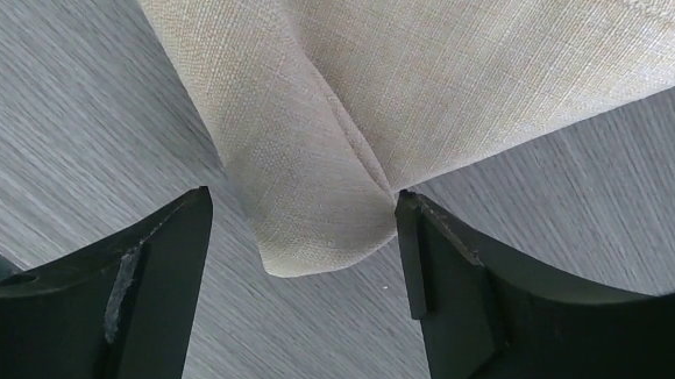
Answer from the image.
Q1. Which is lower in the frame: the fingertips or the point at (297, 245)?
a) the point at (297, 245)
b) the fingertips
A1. a

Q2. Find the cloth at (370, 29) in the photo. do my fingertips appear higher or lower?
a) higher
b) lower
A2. b

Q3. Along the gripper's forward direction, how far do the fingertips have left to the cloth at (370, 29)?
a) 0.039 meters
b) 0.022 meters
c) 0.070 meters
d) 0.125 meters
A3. a

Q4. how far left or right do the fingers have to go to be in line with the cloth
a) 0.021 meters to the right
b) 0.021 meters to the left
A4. a

